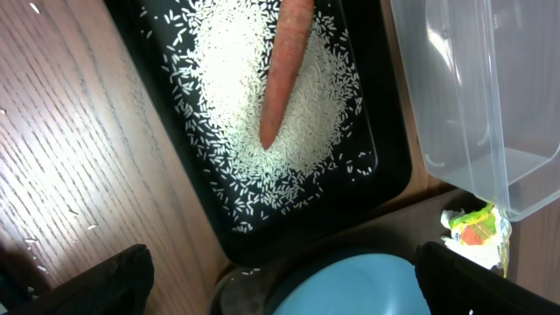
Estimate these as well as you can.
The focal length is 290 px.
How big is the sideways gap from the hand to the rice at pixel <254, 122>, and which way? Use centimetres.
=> Just about 2.4 cm left.
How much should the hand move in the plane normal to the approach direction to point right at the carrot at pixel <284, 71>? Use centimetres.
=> Shift 0.2 cm right and 3.4 cm up.
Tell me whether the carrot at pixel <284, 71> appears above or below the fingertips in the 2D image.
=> The carrot at pixel <284, 71> appears above the fingertips in the 2D image.
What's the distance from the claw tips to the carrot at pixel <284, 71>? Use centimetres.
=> roughly 16.8 cm
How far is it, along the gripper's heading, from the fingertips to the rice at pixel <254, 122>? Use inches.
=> About 6.6 in along the axis.
